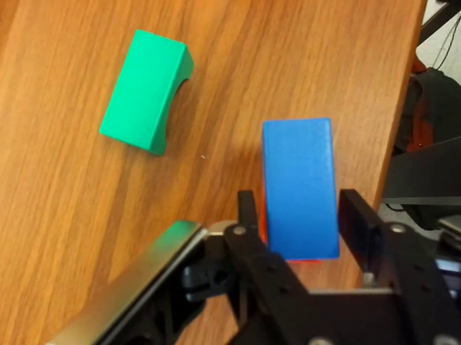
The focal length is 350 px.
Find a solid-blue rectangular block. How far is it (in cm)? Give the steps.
Location: (301, 189)
Edge pixels: (297, 119), (304, 260)
Span in the image = √((304 - 297)² + (260 - 119)²) = 141 px
Physical span ≈ 6.1 cm
Depth = focal length · physical span / span in the image = 350 · 6.1 / 141 = 15.1 cm
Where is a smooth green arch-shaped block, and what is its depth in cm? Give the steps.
Location: (146, 91)
Edge pixels: (130, 145), (167, 38)
Span in the image = √((167 - 130)² + (145 - 38)²) = 113 px
Physical span ≈ 6.1 cm
Depth = focal length · physical span / span in the image = 350 · 6.1 / 113 = 18.9 cm
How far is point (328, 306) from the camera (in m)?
0.087
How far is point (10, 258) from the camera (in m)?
0.212
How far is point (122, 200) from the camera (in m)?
0.213
